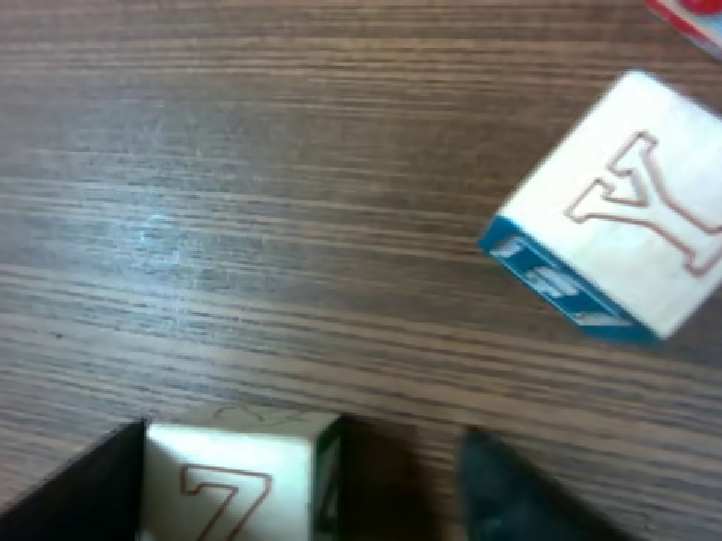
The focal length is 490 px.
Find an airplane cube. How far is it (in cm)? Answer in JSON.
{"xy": [650, 203], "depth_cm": 7.2}
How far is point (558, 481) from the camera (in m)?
0.096
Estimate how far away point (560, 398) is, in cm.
9.8
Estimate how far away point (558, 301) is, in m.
0.093
